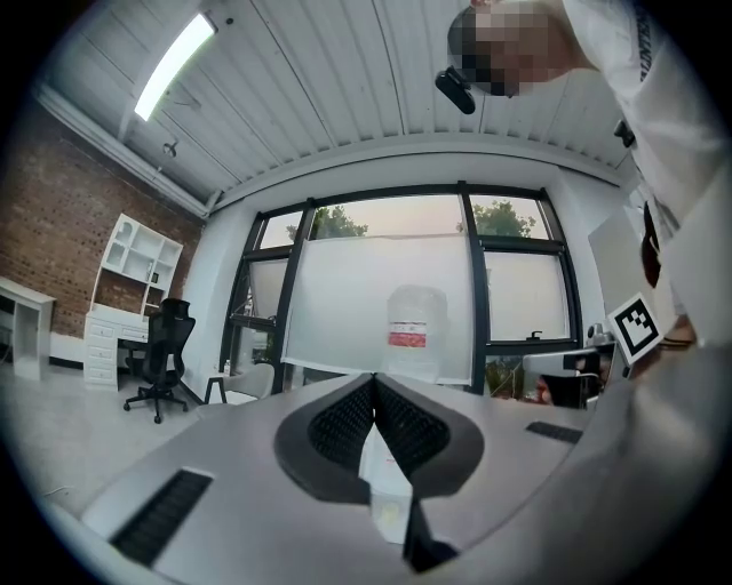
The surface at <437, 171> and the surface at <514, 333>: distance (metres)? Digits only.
1.564
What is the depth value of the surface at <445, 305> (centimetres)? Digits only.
71.7
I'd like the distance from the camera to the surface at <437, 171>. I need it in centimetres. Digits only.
141.4
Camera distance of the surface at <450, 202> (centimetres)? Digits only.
151.5
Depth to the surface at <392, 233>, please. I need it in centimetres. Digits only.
157.6
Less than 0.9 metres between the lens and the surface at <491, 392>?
no
